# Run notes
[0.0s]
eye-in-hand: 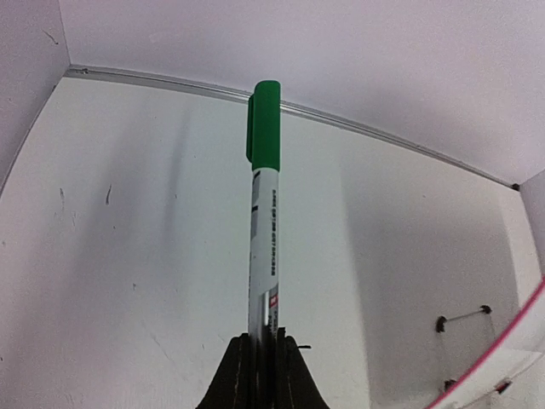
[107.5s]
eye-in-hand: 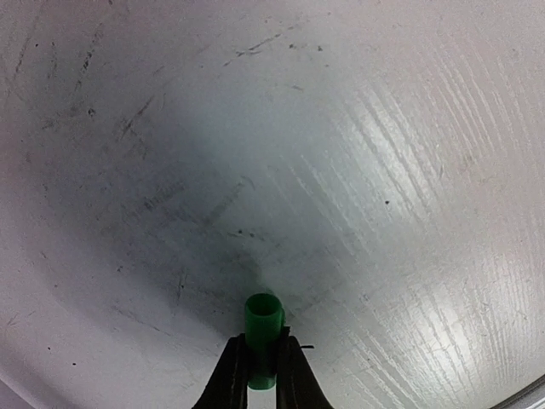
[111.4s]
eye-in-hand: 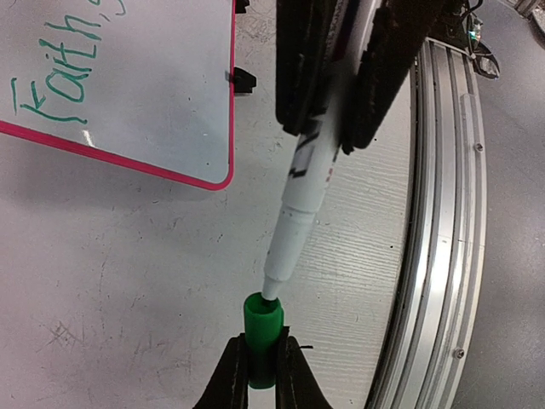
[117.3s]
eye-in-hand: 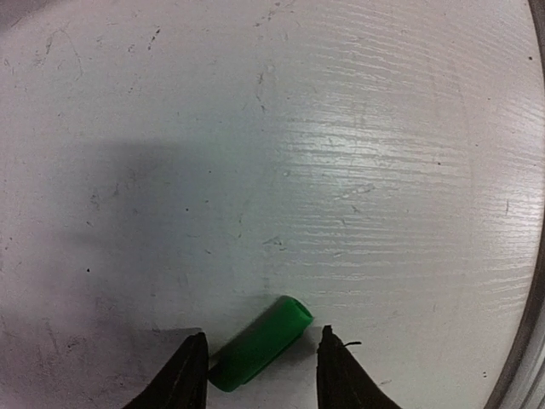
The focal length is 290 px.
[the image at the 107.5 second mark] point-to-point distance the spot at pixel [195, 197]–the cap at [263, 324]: 4.0cm
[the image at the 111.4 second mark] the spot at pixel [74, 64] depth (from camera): 15.3cm
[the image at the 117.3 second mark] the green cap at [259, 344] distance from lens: 9.2cm
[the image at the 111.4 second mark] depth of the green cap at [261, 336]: 7.8cm
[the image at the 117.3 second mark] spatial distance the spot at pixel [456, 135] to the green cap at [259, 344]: 10.6cm
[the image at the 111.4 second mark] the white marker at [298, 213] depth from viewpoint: 6.7cm
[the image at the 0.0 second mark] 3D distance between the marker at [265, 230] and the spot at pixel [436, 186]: 50.8cm
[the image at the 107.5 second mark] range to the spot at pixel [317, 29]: 5.8cm
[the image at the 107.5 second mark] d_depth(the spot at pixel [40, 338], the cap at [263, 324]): 4.9cm
